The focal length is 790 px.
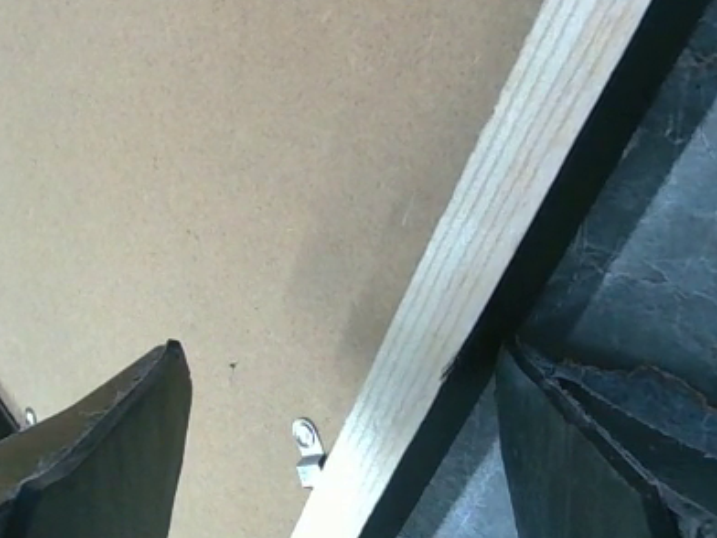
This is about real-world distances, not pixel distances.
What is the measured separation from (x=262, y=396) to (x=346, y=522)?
0.038 m

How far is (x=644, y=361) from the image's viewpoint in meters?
0.134

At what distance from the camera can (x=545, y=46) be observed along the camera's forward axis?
12.1cm

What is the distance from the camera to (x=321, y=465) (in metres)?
0.182

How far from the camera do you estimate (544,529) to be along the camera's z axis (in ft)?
0.376

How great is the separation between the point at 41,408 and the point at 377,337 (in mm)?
164

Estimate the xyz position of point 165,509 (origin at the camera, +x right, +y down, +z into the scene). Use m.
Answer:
(-0.031, 0.039, 0.128)

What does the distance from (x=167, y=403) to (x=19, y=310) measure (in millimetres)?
166

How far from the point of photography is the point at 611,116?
124 millimetres

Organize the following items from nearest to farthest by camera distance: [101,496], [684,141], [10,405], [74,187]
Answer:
1. [101,496]
2. [684,141]
3. [74,187]
4. [10,405]

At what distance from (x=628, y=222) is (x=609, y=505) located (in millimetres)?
58

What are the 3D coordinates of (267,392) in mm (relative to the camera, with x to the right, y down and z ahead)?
(-22, 30, 189)

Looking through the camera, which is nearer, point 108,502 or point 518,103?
point 108,502

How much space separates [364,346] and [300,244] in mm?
26

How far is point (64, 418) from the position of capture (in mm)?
105

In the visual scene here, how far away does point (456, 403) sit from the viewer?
0.508 feet

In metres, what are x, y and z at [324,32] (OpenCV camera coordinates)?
(-0.007, -0.047, 0.157)

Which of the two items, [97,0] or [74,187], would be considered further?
[74,187]

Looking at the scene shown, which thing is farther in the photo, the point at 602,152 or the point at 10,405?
the point at 10,405

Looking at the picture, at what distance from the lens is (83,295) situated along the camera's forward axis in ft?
0.785

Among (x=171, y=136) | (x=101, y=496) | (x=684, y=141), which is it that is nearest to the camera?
(x=101, y=496)

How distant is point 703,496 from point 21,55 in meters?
0.227

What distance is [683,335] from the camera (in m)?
0.129
